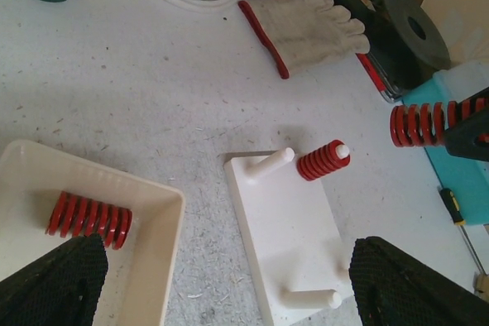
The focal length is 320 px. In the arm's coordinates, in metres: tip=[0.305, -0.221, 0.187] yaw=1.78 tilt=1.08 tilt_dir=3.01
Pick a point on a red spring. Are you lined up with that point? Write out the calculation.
Red spring: at (85, 216)
Spot straight below the gripper: (101, 299)
Error right in the picture ≈ -0.026 m
Error up in the picture ≈ 0.047 m
Picture right, in the arm's axes = (cos(yaw), sin(yaw)) = (cos(1.78), sin(1.78)) = (-0.208, 0.978)
Picture up, in the arm's axes = (-sin(yaw), cos(yaw)) = (-0.978, -0.208)
Move = error right × picture right + error up × picture up = -0.026 × (-0.208, 0.978) + 0.047 × (-0.978, -0.208) = (-0.041, -0.035) m
Target = tip + move = (0.305, -0.221) + (-0.041, -0.035) = (0.264, -0.256) m
Distance to move = √((-0.041)² + (-0.035)²) = 0.054 m
Lined up (within 0.02 m)? 0.054 ≥ 0.02, so no
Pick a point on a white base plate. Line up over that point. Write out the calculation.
White base plate: at (289, 232)
Spot straight below the gripper: (101, 299)
Error right in the picture ≈ 0.166 m
Error up in the picture ≈ 0.065 m
Picture right, in the arm's axes = (cos(yaw), sin(yaw)) = (cos(1.78), sin(1.78)) = (-0.208, 0.978)
Picture up, in the arm's axes = (-sin(yaw), cos(yaw)) = (-0.978, -0.208)
Move = error right × picture right + error up × picture up = 0.166 × (-0.208, 0.978) + 0.065 × (-0.978, -0.208) = (-0.098, 0.149) m
Target = tip + move = (0.305, -0.221) + (-0.098, 0.149) = (0.207, -0.072) m
Distance to move = √((-0.098)² + 0.149²) = 0.178 m
Already lined up (within 0.02 m)? 0.178 ≥ 0.02, so no
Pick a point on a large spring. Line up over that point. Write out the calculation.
Large spring: at (416, 126)
Spot straight below the gripper: (101, 299)
Error right in the picture ≈ 0.116 m
Error up in the picture ≈ 0.078 m
Picture right, in the arm's axes = (cos(yaw), sin(yaw)) = (cos(1.78), sin(1.78)) = (-0.208, 0.978)
Picture up, in the arm's axes = (-sin(yaw), cos(yaw)) = (-0.978, -0.208)
Move = error right × picture right + error up × picture up = 0.116 × (-0.208, 0.978) + 0.078 × (-0.978, -0.208) = (-0.100, 0.097) m
Target = tip + move = (0.305, -0.221) + (-0.100, 0.097) = (0.205, -0.124) m
Distance to move = √((-0.100)² + 0.097²) = 0.139 m
Already lined up (within 0.02 m)? 0.139 ≥ 0.02, so no
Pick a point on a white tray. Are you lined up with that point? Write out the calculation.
White tray: at (2, 237)
Spot straight below the gripper: (101, 299)
Error right in the picture ≈ -0.071 m
Error up in the picture ≈ 0.033 m
Picture right, in the arm's axes = (cos(yaw), sin(yaw)) = (cos(1.78), sin(1.78)) = (-0.208, 0.978)
Picture up, in the arm's axes = (-sin(yaw), cos(yaw)) = (-0.978, -0.208)
Move = error right × picture right + error up × picture up = -0.071 × (-0.208, 0.978) + 0.033 × (-0.978, -0.208) = (-0.018, -0.076) m
Target = tip + move = (0.305, -0.221) + (-0.018, -0.076) = (0.287, -0.297) m
Distance to move = √((-0.018)² + (-0.076)²) = 0.078 m
Lined up (within 0.02 m)? 0.078 ≥ 0.02, so no
